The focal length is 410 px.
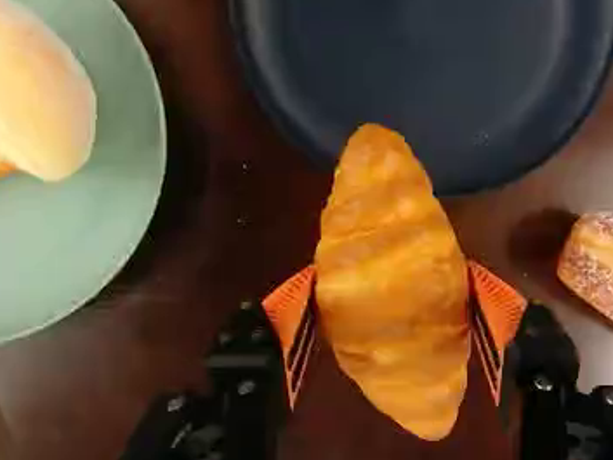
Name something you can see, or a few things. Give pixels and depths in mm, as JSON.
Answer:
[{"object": "bun", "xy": [2, 80], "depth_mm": 245}, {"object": "green plate", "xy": [80, 250], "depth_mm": 302}, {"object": "croissant", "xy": [396, 287], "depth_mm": 155}]

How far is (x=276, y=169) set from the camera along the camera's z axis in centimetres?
29.2

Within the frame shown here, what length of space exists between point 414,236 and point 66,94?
214 mm

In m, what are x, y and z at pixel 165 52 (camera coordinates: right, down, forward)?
(-0.090, -0.117, 0.293)

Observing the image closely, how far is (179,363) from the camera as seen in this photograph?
12.27 inches

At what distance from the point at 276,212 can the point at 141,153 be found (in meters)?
0.091

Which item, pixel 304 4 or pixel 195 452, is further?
pixel 304 4

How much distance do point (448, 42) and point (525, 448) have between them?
0.828ft

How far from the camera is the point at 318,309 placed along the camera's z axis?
176 millimetres

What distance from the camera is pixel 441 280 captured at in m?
0.156

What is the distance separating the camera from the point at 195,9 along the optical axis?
288 mm

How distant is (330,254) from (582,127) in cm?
22.4

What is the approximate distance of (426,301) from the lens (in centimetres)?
15.5

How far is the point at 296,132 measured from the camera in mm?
274

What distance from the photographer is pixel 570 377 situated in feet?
0.370

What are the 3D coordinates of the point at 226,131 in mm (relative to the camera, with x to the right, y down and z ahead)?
(-52, -67, 293)

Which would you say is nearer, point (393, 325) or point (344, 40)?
point (393, 325)

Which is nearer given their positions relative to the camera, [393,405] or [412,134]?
[393,405]
